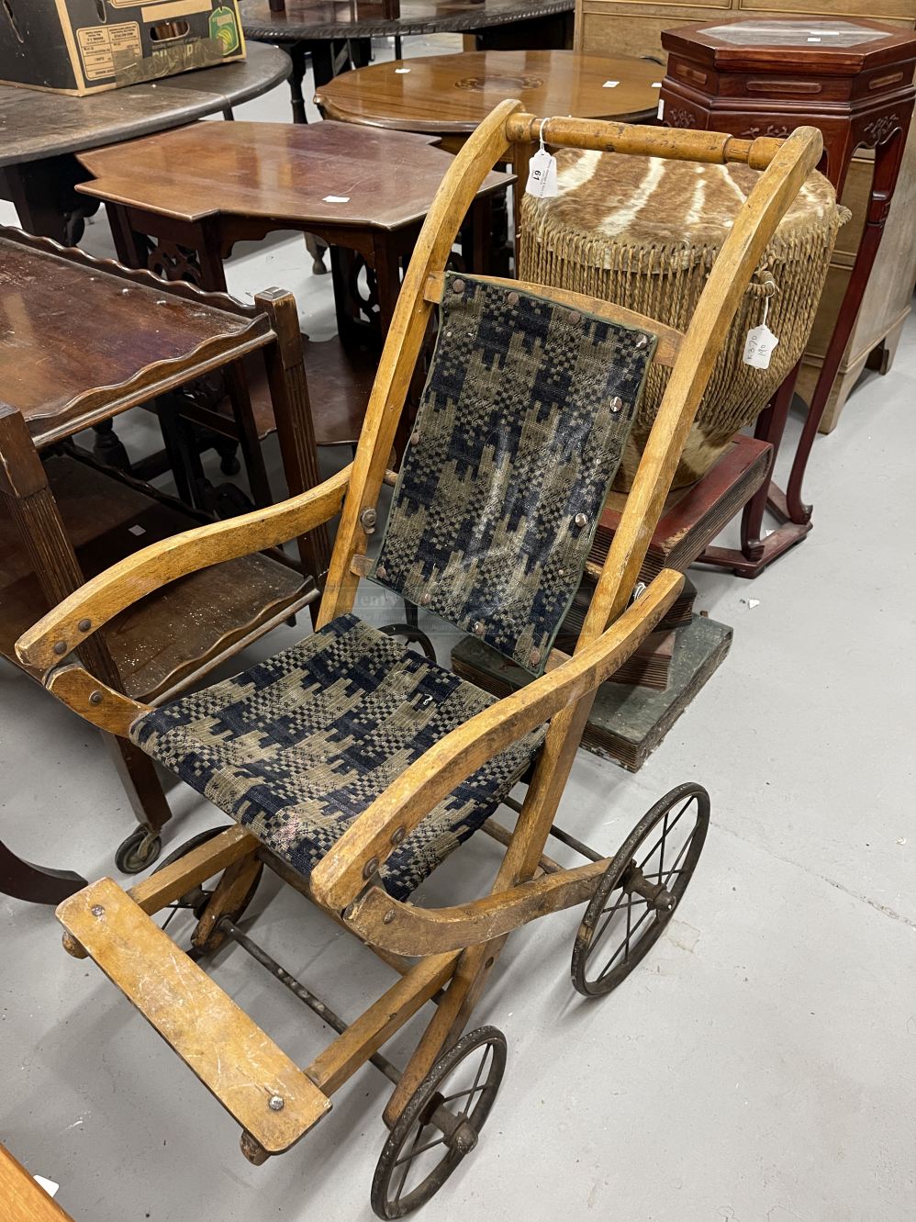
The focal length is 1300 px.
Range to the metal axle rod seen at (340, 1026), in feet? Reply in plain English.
The camera sees the metal axle rod seen at (340, 1026) at a depth of 4.7 feet.
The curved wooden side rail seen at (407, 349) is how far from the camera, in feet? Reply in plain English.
The camera's distance to the curved wooden side rail seen at (407, 349) comes out to 5.1 feet.
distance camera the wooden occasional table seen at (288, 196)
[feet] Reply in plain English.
The wooden occasional table seen at (288, 196) appears at a camera distance of 6.5 feet.
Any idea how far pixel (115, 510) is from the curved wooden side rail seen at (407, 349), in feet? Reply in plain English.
From pixel (115, 510) to the curved wooden side rail seen at (407, 349) it is 2.3 feet.
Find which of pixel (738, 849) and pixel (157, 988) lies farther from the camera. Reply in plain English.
Of pixel (738, 849) and pixel (157, 988), the one sitting further away is pixel (738, 849).
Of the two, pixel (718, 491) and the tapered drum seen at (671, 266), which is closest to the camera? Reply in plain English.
Of pixel (718, 491) and the tapered drum seen at (671, 266), the lower depth value goes to the tapered drum seen at (671, 266).
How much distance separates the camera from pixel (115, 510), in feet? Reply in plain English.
Looking through the camera, pixel (115, 510) is about 6.7 feet away.
